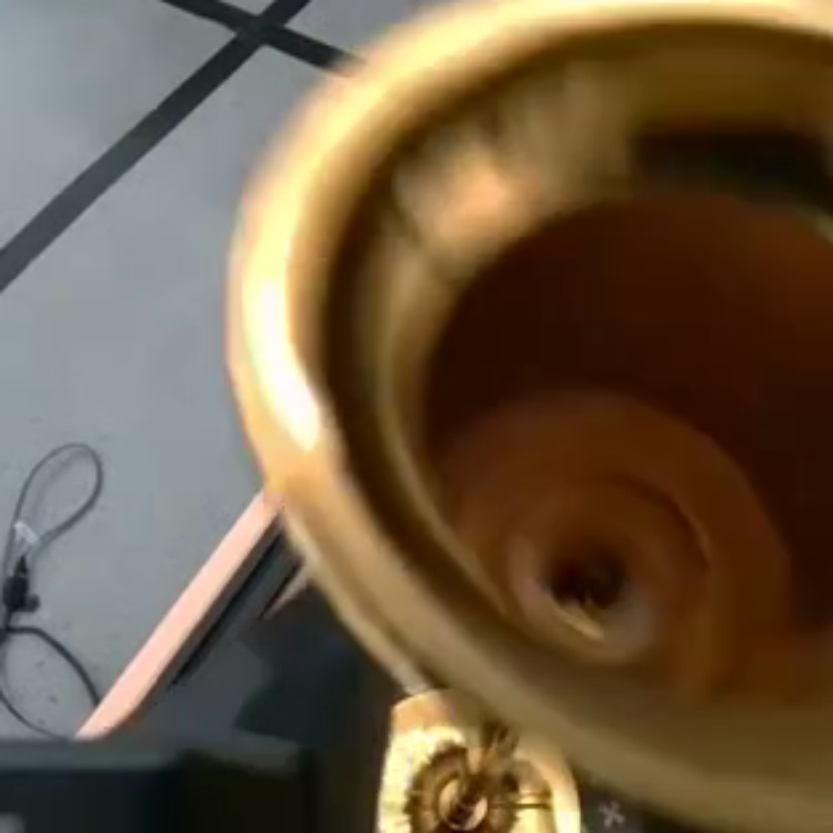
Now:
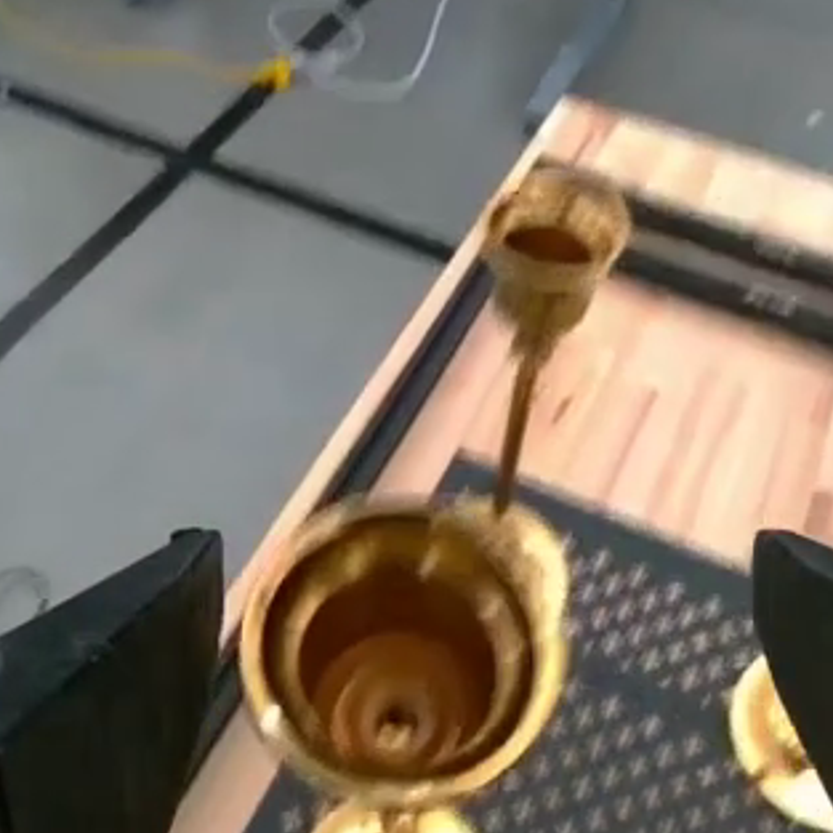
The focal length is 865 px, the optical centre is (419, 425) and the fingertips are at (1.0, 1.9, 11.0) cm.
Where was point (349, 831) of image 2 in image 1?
[413, 730]
